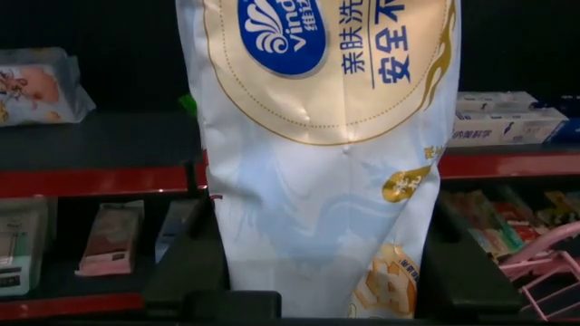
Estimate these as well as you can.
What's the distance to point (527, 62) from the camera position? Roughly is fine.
71 centimetres.
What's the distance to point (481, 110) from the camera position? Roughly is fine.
50 centimetres.
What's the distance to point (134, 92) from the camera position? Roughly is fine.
59 centimetres.
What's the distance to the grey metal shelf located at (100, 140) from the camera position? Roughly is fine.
47 centimetres.
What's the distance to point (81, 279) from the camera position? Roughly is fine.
72 centimetres.
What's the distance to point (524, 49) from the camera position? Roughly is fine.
69 centimetres.
